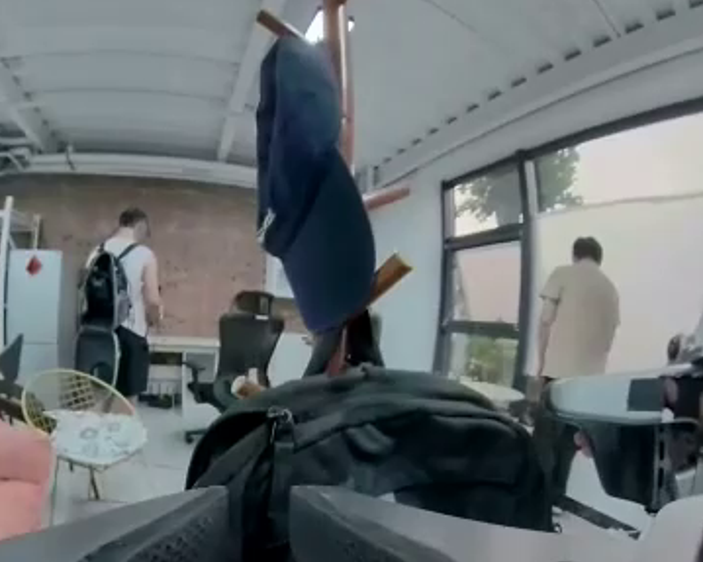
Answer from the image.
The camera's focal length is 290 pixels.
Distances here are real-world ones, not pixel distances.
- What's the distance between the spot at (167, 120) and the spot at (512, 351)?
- 3.70m
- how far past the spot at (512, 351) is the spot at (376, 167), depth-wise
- 1.10m
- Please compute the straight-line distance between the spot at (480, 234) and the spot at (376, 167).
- 1.46m
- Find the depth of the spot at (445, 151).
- 2.92m
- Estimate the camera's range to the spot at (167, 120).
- 2.35m
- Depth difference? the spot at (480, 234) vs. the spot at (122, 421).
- 1.94m
